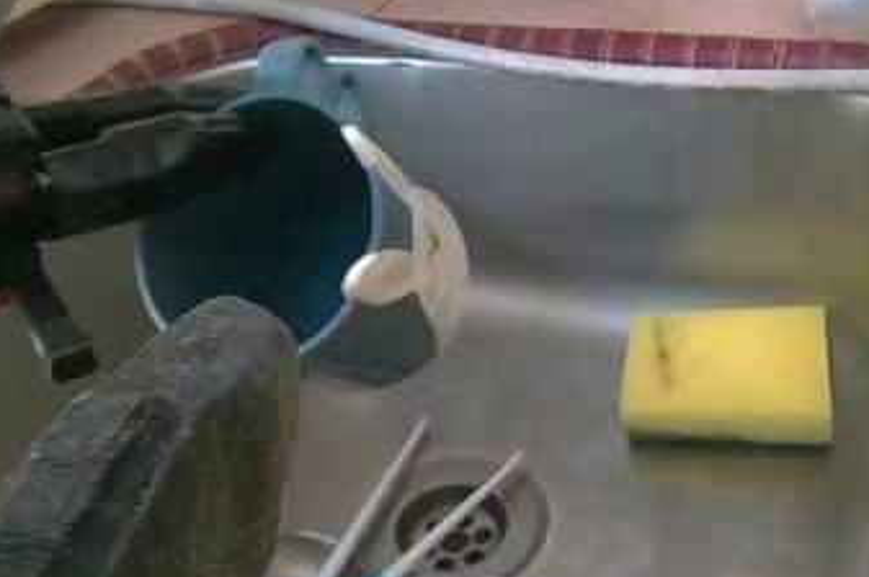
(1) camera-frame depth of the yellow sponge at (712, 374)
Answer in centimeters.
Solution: Approx. 48.2 cm.
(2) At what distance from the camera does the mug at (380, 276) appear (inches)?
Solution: Approx. 10.7 in.
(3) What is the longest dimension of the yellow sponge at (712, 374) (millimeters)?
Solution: Approx. 93 mm.
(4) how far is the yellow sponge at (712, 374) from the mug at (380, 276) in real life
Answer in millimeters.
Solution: Approx. 247 mm.
